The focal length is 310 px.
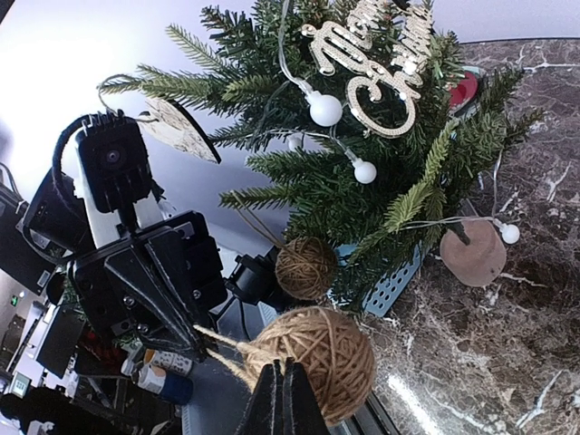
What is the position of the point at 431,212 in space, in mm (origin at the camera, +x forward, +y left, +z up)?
(223, -117, 4)

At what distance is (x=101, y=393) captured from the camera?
2687 mm

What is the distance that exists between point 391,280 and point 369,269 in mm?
210

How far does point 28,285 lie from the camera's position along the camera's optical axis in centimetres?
62.3

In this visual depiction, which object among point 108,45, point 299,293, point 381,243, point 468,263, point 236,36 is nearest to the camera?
point 236,36

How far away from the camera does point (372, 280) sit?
0.788 feet

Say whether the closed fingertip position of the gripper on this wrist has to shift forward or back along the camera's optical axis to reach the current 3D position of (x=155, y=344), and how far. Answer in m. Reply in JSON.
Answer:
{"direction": "forward", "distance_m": 0.072}

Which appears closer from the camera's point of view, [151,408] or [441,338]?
[441,338]

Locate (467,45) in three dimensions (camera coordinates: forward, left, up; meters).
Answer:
(0.590, -0.457, 0.424)

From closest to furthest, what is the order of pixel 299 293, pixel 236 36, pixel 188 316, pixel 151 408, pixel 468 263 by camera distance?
1. pixel 188 316
2. pixel 236 36
3. pixel 299 293
4. pixel 468 263
5. pixel 151 408

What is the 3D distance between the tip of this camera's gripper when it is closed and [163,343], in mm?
94

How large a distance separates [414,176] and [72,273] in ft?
0.83

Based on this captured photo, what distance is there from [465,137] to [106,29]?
0.71 metres

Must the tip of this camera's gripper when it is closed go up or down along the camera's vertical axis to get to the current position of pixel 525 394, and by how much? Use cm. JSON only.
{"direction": "down", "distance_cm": 12.7}

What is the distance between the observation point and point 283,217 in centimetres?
79.8

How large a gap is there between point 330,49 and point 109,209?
5.80 inches

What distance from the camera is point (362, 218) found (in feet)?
0.66

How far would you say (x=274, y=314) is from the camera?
2.077 feet

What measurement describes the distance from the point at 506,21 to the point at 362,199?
667 mm

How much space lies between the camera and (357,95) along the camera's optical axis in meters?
0.14

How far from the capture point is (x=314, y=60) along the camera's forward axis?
14.0 centimetres

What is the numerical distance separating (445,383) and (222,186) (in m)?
0.61

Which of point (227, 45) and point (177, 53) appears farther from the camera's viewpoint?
point (177, 53)

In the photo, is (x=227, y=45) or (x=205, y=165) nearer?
(x=227, y=45)

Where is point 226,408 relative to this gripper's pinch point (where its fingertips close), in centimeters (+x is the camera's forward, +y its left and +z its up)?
(47.6, 11.9, -35.3)

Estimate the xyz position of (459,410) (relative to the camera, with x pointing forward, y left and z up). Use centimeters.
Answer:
(25.9, -19.7, -21.2)

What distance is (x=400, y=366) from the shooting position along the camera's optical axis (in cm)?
35.5
